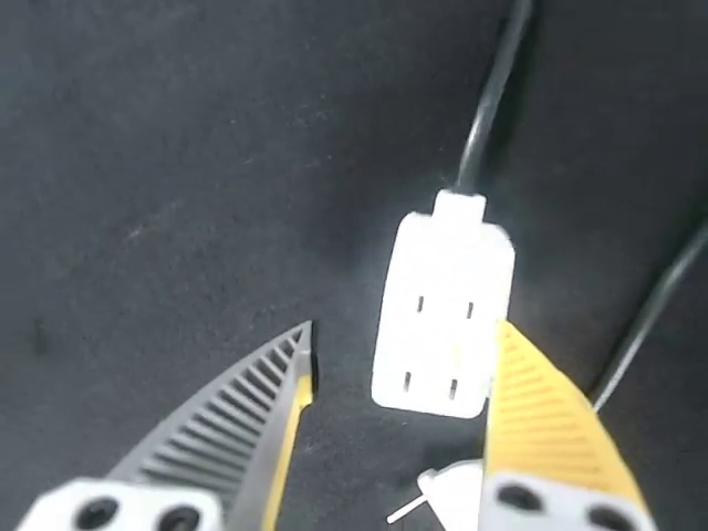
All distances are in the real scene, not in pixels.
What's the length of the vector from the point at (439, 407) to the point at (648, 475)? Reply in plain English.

As the crow flies, the point at (439, 407) to the point at (648, 475) is 8.0 cm.

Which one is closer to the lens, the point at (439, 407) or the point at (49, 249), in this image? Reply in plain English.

Out of the point at (439, 407) and the point at (49, 249), closest to the camera is the point at (439, 407).

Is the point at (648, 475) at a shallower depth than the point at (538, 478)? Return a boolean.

False

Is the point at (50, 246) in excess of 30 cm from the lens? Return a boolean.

False

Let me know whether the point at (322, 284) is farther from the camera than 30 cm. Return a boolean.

False

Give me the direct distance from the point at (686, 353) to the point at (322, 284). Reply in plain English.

A straight line from the point at (686, 353) to the point at (322, 284) would be 10.1 cm long.

